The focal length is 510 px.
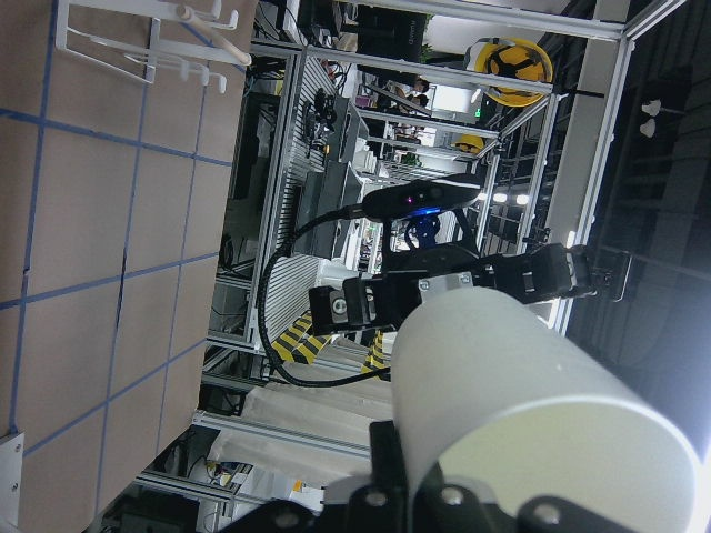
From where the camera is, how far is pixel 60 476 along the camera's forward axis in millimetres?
883

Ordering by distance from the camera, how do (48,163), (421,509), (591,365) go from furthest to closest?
1. (48,163)
2. (591,365)
3. (421,509)

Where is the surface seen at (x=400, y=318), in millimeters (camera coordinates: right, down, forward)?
(23, 30, 294)

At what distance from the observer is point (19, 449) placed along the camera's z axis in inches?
28.75

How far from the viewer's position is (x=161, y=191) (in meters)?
1.029

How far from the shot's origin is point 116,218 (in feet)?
2.932

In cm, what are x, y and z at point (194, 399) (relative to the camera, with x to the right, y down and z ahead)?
(-44.4, 35.9, 138.0)

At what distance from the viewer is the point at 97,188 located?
32.48 inches

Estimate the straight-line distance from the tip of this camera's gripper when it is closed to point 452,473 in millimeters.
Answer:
28

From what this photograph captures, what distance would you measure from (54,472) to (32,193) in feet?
1.597

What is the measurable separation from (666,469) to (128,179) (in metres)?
0.933

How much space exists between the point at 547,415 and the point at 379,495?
0.230 ft

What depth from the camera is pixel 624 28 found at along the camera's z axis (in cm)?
144.2

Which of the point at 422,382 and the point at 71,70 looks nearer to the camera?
the point at 422,382

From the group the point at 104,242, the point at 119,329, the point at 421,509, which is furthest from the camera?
the point at 119,329

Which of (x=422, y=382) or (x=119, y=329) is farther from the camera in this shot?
(x=119, y=329)

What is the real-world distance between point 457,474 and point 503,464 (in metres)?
0.016

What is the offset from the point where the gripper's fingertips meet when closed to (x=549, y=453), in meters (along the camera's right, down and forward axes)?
(0.048, 0.001, 0.003)

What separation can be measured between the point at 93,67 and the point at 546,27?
121.2 centimetres

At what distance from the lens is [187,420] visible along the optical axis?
53.23 inches

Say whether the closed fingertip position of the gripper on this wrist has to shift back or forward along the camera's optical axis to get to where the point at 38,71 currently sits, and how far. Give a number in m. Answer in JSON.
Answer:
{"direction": "forward", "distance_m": 0.498}

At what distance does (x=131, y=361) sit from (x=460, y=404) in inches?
41.02

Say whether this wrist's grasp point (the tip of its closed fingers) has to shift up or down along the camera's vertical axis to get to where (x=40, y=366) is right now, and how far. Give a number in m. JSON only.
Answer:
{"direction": "down", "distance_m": 0.095}

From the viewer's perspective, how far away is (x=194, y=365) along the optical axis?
134.1 centimetres

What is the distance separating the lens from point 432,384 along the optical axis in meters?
0.135

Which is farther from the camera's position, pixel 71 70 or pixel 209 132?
pixel 209 132

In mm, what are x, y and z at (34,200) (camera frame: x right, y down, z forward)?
(-443, -89, 698)
